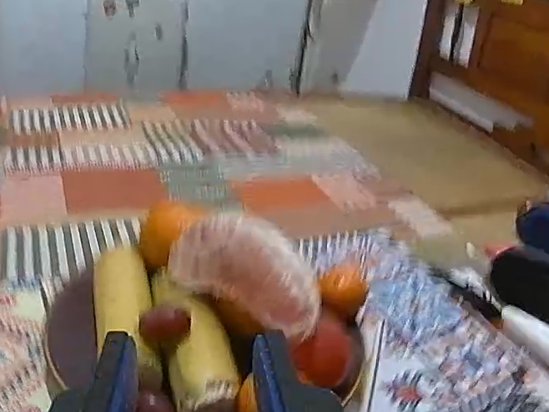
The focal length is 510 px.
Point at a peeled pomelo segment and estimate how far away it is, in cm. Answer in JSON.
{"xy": [231, 256], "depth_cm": 27.9}
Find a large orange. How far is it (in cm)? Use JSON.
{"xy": [166, 222], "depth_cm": 33.4}
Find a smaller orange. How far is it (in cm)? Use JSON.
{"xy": [343, 286], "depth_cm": 31.2}
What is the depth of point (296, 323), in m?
0.25
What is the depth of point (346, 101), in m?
1.59
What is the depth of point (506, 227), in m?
0.94
